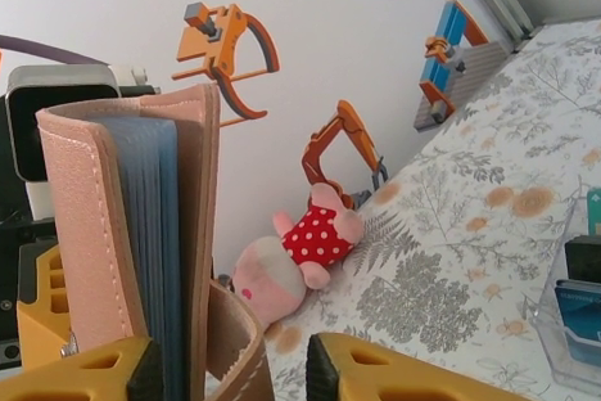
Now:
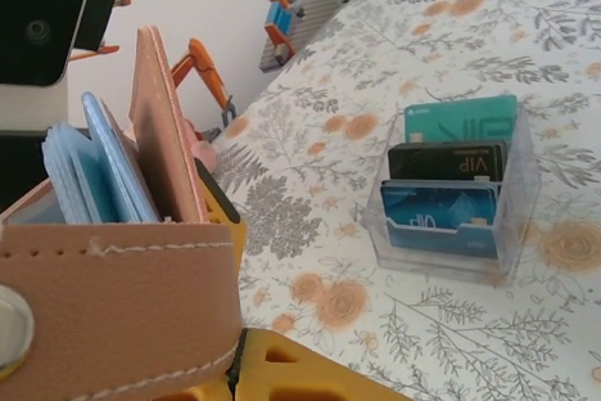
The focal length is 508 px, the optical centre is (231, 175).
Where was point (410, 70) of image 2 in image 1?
[597, 135]
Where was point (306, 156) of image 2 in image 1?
[464, 232]
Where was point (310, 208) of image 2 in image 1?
[467, 296]
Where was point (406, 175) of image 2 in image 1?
[590, 277]
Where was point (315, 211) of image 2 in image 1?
[473, 299]
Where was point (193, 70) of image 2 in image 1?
[341, 131]
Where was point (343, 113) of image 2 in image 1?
[510, 185]
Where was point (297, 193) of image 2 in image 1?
[452, 275]
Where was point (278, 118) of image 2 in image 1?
[432, 186]
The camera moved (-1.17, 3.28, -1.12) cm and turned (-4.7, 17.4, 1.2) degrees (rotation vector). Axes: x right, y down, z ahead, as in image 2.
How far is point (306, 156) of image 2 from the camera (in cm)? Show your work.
Same point in image 1: (464, 232)
Lens distortion: small
Without the rotation = (464, 232) rotated by (4.7, -17.4, -1.2) degrees = (295, 184)
Parallax in y = 184 - 156 = 28 px
Pixels from centre = 184 - 175 = 9 px
Depth = (focal length * move down - pixels from centre * move ahead) / parallax = (508 * 3.28 - 9 * (-1.12)) / 28 = (1666.24 - (-10.08)) / 28 = 1676.32 / 28 = 59.9 cm
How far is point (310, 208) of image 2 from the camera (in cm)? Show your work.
Same point in image 1: (467, 296)
Lens distortion: small
Without the rotation = (467, 296) rotated by (4.7, -17.4, -1.2) degrees = (298, 241)
Parallax in y = 241 - 208 = 33 px
Pixels from centre = 241 - 175 = 66 px
Depth = (focal length * move down - pixels from centre * move ahead) / parallax = (508 * 3.28 - 66 * (-1.12)) / 33 = (1666.24 - (-73.92)) / 33 = 1740.16 / 33 = 52.7 cm
